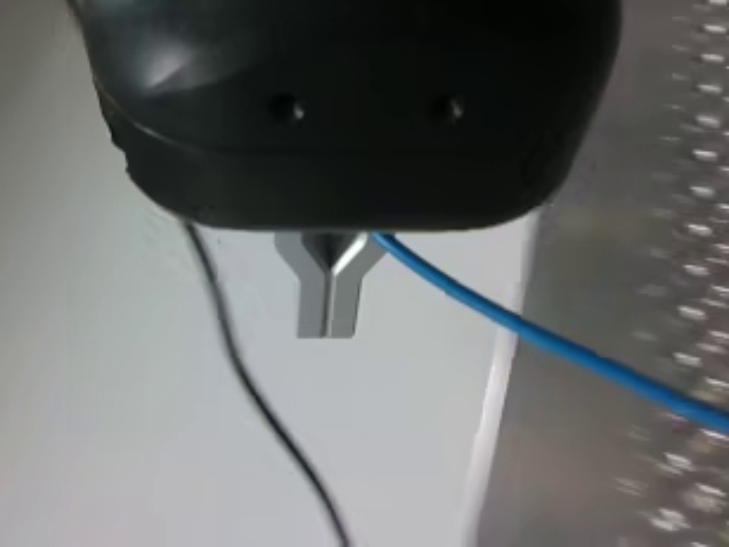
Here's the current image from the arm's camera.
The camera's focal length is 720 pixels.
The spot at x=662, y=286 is 0.0 centimeters above the table.
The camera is 27.6 centimeters above the table.
